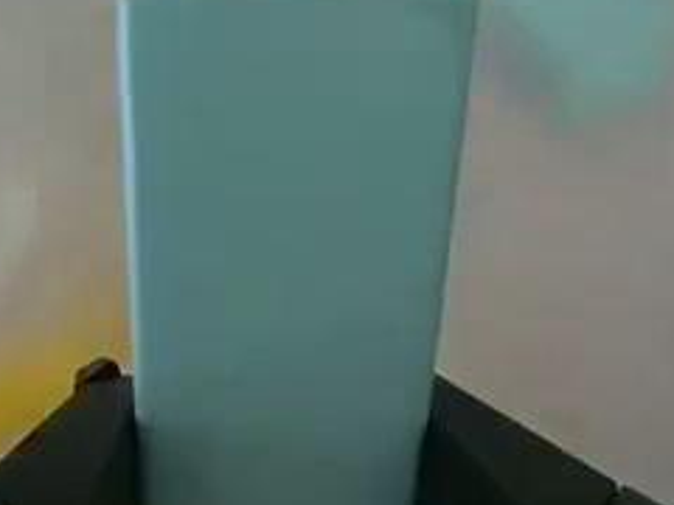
In three-dimensional space, how far apart are pixel <195, 453> and pixel <91, 436>, in m? Roughly is fine. -> 0.01
In this picture, how far from the camera is the mint green bar at <296, 242>, in m? Roughly is fine. -> 0.08
What's the z-distance of pixel <195, 453> from the camera, in m? Roughly is fine. -> 0.09
What distance is pixel <619, 441> from the camera at, in m? Roughly is fine. -> 0.27
